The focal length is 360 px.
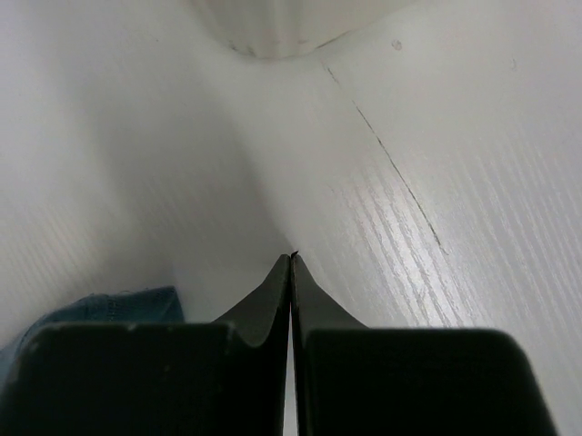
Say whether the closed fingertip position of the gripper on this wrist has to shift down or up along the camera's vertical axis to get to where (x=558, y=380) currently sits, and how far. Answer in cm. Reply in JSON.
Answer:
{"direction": "down", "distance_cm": 5.4}

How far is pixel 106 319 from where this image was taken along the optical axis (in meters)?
0.156

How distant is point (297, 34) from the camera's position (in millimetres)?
120

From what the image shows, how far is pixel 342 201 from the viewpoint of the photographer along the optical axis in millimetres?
150

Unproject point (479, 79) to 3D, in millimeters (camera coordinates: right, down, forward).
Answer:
(76, -58, 146)

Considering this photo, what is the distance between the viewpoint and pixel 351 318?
87 mm

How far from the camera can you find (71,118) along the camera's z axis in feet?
0.489

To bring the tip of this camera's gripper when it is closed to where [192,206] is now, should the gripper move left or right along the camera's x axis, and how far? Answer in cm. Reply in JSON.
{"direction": "left", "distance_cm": 4.2}

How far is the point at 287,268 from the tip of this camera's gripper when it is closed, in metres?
0.019

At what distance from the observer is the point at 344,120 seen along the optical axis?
14.7 centimetres

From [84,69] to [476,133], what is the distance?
166mm

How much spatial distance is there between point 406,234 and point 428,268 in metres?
0.018

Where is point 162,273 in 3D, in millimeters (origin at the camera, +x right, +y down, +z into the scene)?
(-57, 23, 153)

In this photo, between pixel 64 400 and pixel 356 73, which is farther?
pixel 356 73

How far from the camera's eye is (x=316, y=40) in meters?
0.129

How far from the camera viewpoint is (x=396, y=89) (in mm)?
146

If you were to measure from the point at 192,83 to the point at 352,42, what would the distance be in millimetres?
68

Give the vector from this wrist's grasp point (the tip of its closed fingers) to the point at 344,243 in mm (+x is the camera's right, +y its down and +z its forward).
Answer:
(22, -7, 2)

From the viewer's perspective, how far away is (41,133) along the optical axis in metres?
0.150

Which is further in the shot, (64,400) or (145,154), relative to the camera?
(145,154)

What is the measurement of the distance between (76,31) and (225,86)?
6.7 centimetres

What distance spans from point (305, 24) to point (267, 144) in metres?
0.049

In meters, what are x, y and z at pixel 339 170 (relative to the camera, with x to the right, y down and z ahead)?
(0.019, -0.021, 0.149)

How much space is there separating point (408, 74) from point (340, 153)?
0.043 metres
